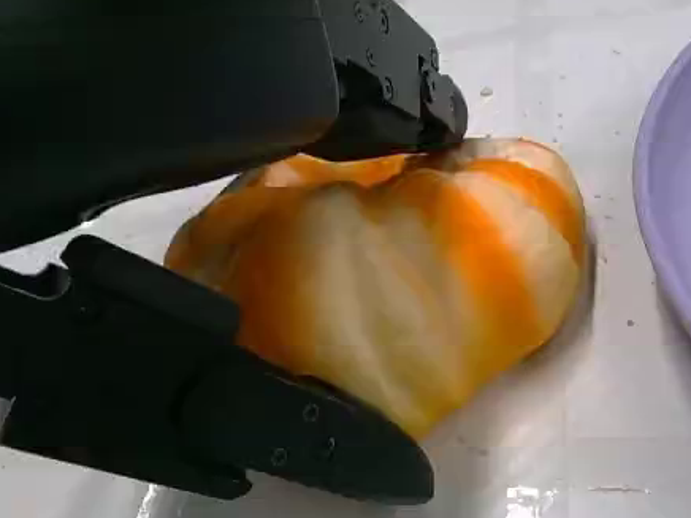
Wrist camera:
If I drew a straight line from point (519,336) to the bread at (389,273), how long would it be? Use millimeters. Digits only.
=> 33
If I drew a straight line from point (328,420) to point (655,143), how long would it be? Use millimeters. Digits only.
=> 103
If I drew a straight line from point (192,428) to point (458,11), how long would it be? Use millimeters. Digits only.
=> 250
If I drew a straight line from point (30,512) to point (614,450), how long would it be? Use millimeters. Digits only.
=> 150
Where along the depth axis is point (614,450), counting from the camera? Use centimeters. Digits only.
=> 12.8
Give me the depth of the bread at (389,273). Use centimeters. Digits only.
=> 12.4
